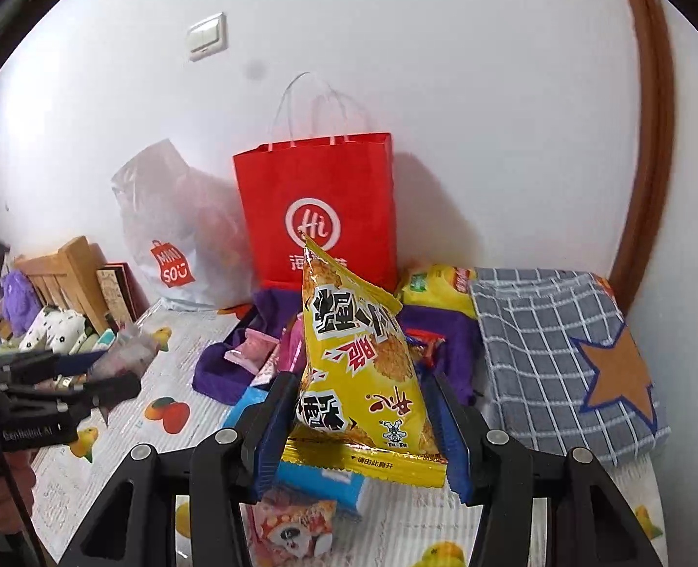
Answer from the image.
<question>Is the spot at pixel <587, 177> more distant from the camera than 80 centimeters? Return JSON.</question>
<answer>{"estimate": false}</answer>
